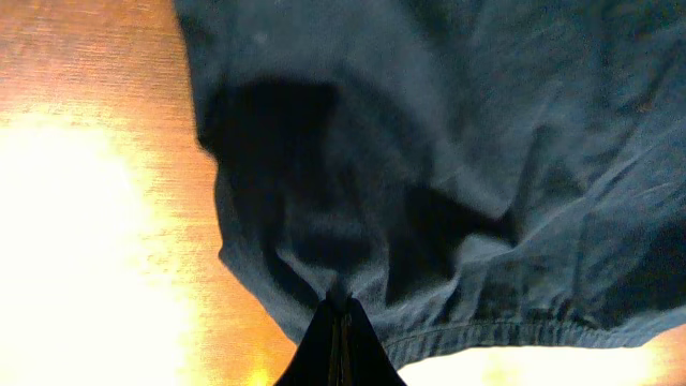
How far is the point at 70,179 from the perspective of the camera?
0.391 ft

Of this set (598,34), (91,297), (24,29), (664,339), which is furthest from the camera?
(664,339)

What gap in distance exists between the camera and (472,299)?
0.606ft

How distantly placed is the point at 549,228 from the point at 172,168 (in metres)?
0.17

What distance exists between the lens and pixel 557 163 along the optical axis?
144mm

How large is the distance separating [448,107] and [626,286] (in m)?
0.17

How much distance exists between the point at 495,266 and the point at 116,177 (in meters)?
0.17

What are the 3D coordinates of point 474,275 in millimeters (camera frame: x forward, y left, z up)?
(177, -66, -41)

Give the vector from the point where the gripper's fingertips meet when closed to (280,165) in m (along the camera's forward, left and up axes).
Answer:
(0.031, 0.022, 0.044)

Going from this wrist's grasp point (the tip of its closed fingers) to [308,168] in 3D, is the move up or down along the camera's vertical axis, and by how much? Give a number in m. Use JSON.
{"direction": "up", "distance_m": 0.043}

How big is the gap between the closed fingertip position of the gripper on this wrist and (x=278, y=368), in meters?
0.14

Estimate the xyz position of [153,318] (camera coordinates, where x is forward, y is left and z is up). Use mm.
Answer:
(166, 91, -60)

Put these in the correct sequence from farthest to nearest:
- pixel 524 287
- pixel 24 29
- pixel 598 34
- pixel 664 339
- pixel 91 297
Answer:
pixel 664 339 > pixel 524 287 > pixel 91 297 > pixel 598 34 > pixel 24 29

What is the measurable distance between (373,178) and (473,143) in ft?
0.13

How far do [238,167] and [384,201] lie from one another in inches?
2.28

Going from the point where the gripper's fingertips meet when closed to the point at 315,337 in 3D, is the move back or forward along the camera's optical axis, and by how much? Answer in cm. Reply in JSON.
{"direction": "back", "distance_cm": 2.5}

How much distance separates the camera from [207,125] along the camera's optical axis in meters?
0.12

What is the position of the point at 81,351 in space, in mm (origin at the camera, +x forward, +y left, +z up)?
(173, 131, -79)

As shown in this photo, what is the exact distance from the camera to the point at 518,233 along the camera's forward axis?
0.16 meters

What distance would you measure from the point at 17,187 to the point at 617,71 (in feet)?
0.71

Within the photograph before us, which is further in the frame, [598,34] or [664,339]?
[664,339]

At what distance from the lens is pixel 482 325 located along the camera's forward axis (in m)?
0.19

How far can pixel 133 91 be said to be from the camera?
106 mm

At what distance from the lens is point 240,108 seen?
114 mm

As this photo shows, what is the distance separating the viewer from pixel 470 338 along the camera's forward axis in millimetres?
196

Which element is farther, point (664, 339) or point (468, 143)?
point (664, 339)

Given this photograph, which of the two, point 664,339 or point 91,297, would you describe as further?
point 664,339
